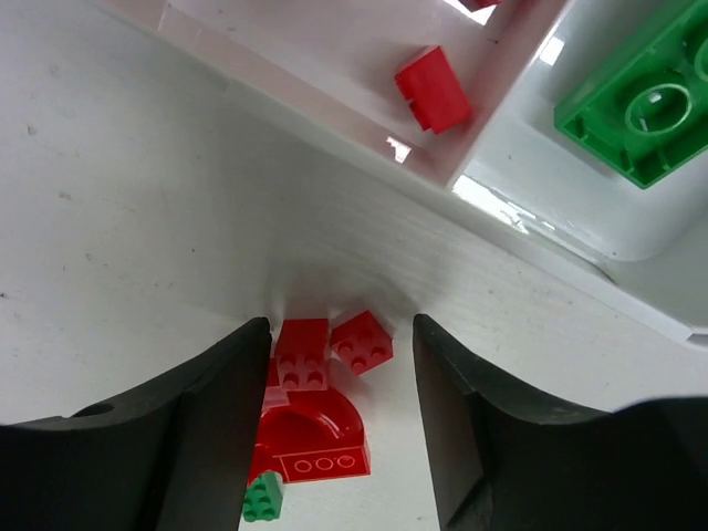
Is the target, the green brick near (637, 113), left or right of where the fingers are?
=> Right
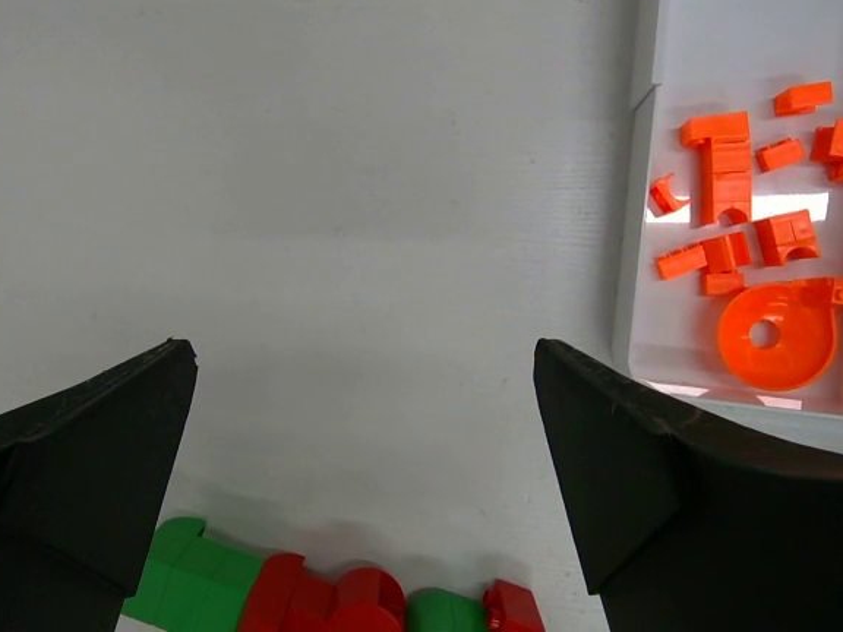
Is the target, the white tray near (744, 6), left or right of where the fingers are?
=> Right
